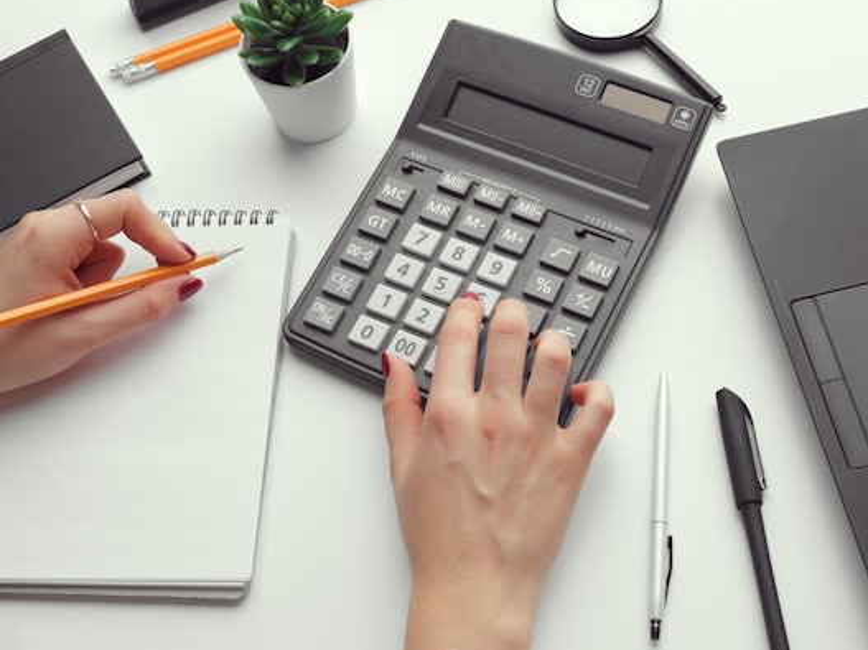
At what distance from the camera does the white pen at (661,517) appear? Answer in millimeters. Format: JSON

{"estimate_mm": 791}

In the real world, how wide is the white ceramic pot at (312,101)? Answer in millimeters. Format: JSON

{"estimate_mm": 63}

Give me a length estimate for the white pen at (661,517). Answer in millimeters. Format: JSON

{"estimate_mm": 128}

